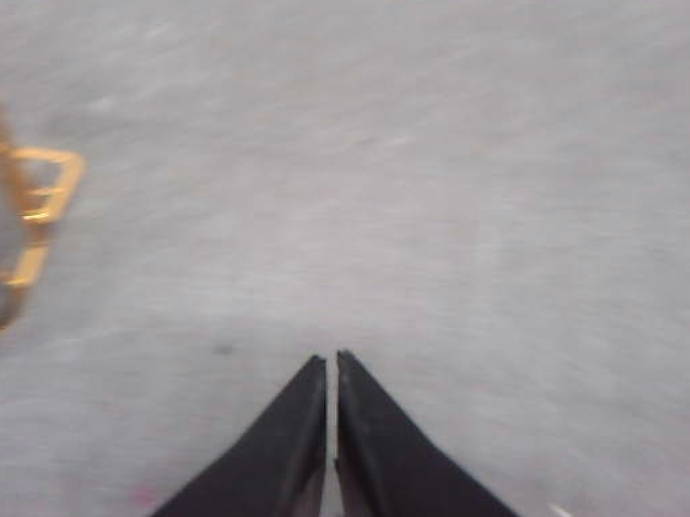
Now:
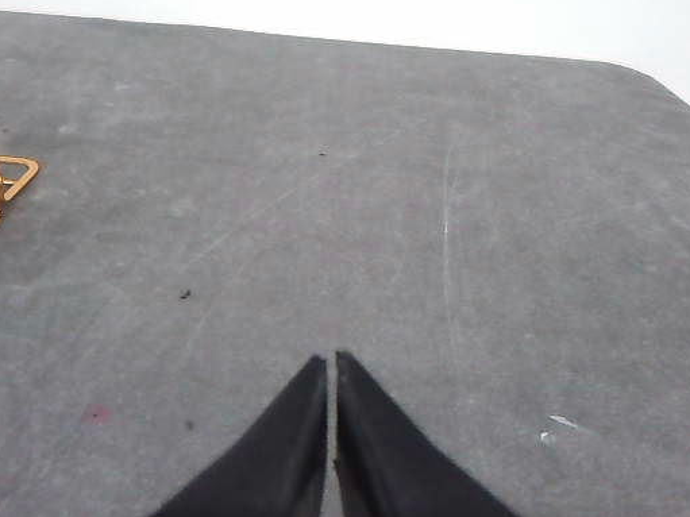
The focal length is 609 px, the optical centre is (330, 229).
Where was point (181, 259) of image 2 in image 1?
[220, 301]
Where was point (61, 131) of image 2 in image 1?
[96, 109]
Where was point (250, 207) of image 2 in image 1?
[289, 224]
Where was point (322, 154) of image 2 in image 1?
[368, 140]
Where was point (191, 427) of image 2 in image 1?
hidden
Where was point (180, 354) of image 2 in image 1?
[218, 428]
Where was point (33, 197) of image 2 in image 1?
[78, 211]
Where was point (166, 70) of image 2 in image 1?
[205, 0]
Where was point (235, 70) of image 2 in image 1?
out of view
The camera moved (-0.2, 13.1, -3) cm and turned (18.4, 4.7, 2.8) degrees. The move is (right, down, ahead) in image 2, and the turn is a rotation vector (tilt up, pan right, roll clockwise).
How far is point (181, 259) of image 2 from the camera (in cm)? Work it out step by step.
Same point in image 1: (220, 301)
Lens distortion: small
With the camera's turn undone = (220, 301) rotated by (-18.4, -4.7, -2.8) degrees = (163, 526)
Shift in y = 526 - 259 = 267 px
Pixels from centre = 526 - 229 = 297 px
Depth = (focal length * move down - pixels from centre * move ahead) / shift = (609 * 13.1 - 297 * (-3)) / 267 = (7977.9 - (-891)) / 267 = 8868.9 / 267 = 33.2 cm
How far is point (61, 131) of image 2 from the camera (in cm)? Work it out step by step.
Same point in image 1: (96, 109)
Lens distortion: small
With the camera's turn undone = (96, 109) rotated by (-18.4, -4.7, -2.8) degrees = (38, 319)
Shift in y = 319 - 131 = 188 px
Pixels from centre = 319 - 229 = 90 px
Depth = (focal length * move down - pixels from centre * move ahead) / shift = (609 * 13.1 - 90 * (-3)) / 188 = (7977.9 - (-270)) / 188 = 8247.9 / 188 = 43.9 cm
